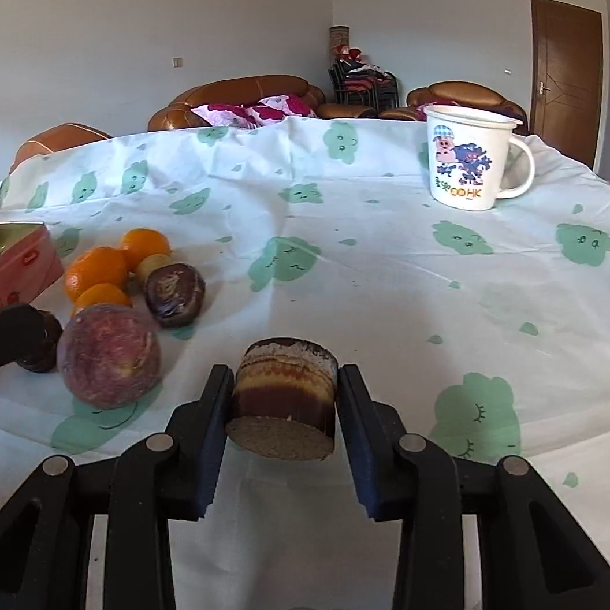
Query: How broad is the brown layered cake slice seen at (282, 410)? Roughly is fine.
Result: 3cm
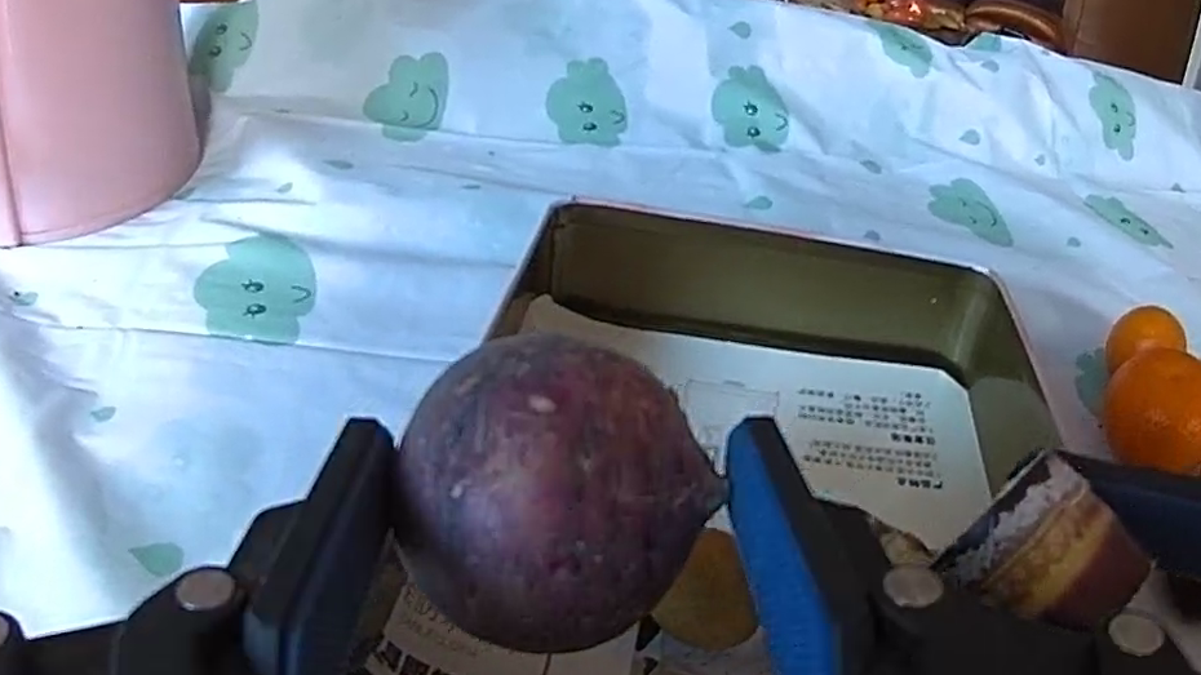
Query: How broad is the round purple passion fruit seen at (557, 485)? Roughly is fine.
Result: 4cm
